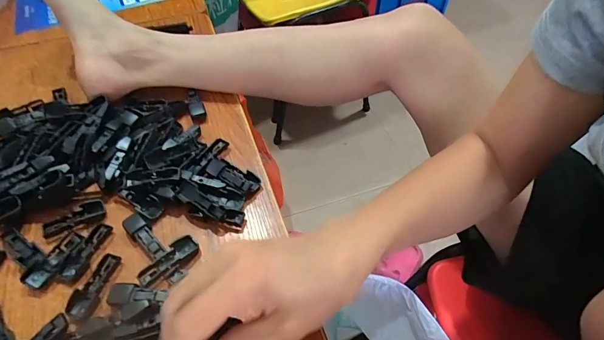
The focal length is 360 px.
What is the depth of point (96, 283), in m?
0.278
